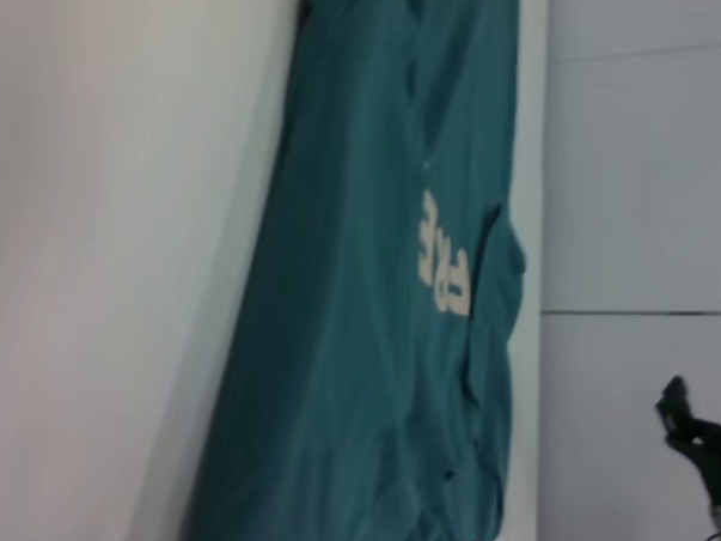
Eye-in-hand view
**Which is closer: the spot at pixel [692, 206], the shirt at [364, 348]?**
The shirt at [364, 348].

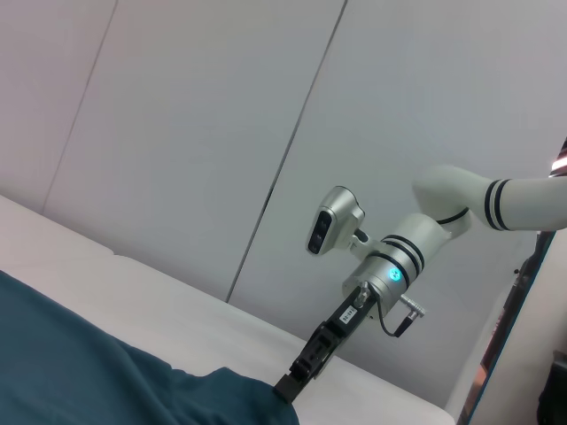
**Which is closer: the pale panelled wall at [222, 116], the spot at pixel [558, 314]?**
The pale panelled wall at [222, 116].

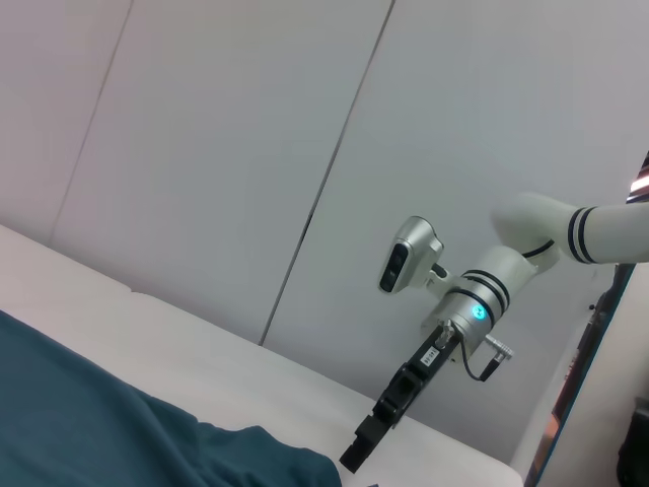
**Which is closer: the spot at pixel [400, 451], the spot at pixel [474, 195]?**
The spot at pixel [400, 451].

